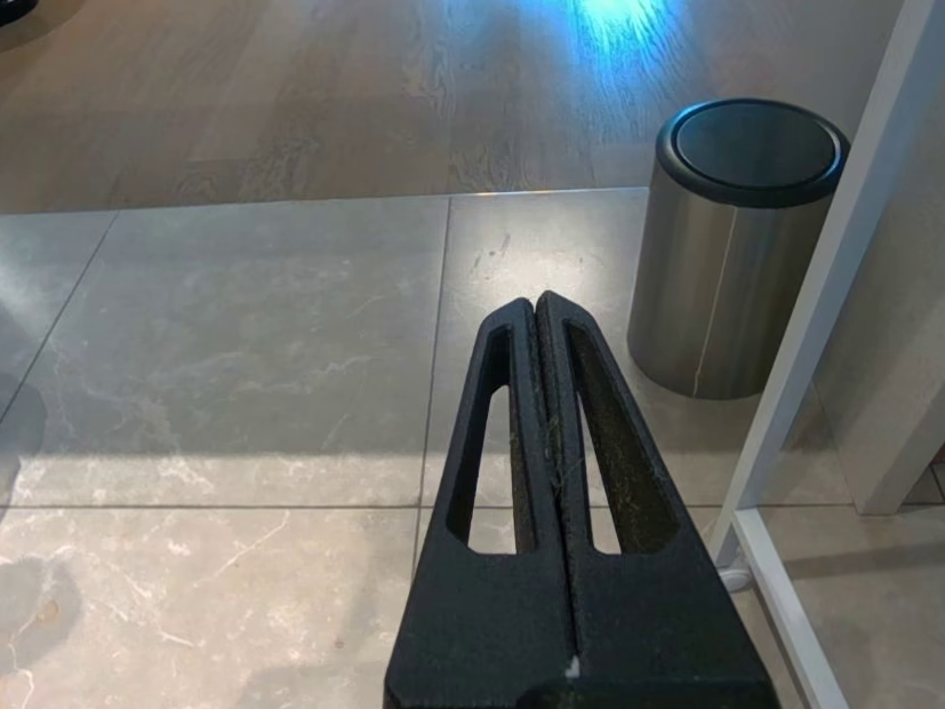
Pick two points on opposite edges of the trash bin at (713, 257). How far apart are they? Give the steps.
Physical span ≈ 35.5 cm
Opposite edges: (668, 387), (768, 101)
Span in pixels = √((768 − 668)² + (387 − 101)²) = 303 px
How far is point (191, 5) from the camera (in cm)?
182.0
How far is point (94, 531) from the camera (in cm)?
87.0
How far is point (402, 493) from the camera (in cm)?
87.3
